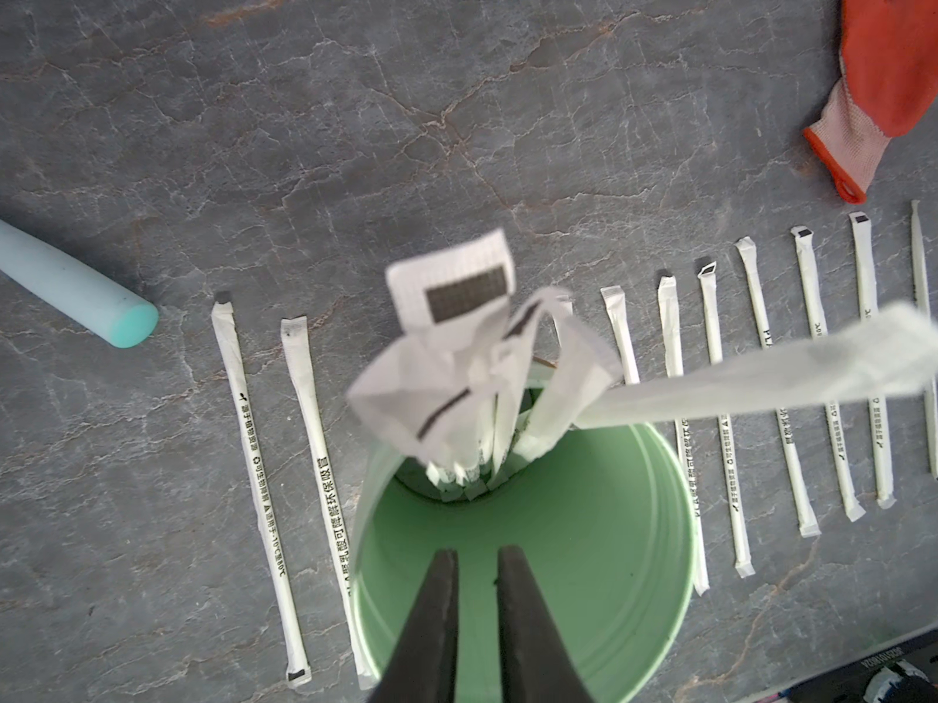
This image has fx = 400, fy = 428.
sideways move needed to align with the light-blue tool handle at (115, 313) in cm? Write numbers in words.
Left seventeen centimetres
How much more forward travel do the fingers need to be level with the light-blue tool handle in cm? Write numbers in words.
Twelve centimetres
